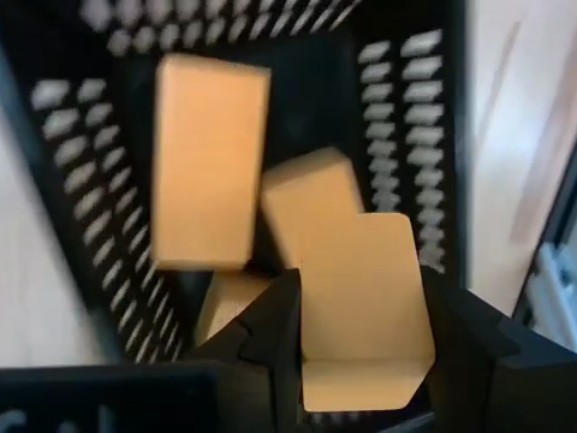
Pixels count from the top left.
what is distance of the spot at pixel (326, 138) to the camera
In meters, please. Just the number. 0.156
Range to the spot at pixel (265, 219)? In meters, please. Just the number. 0.128
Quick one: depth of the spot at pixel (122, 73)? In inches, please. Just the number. 5.3
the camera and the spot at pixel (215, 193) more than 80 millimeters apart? yes
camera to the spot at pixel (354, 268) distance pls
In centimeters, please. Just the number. 9.4
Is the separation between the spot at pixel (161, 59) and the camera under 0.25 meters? yes
